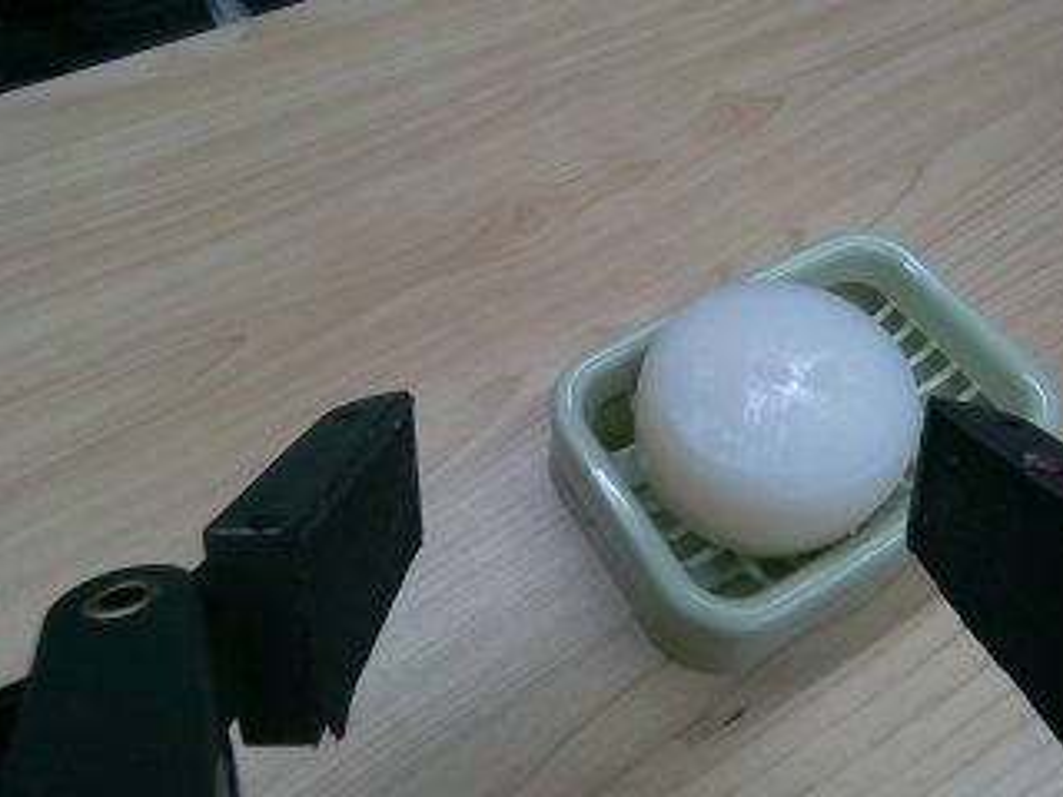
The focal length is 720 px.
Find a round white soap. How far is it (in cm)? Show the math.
Location: (778, 410)
Edge pixels: (777, 283), (777, 552)
Size in the image = 552 - 283 = 269 px
Real size ≈ 6.5 cm
Distance = focal length × real size / size in the image = 720 × 6.5 / 269 = 17.4 cm
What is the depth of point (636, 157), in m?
0.281
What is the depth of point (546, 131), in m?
0.288
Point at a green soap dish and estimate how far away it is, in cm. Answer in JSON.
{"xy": [725, 606], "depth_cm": 15.9}
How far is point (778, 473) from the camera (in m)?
0.156
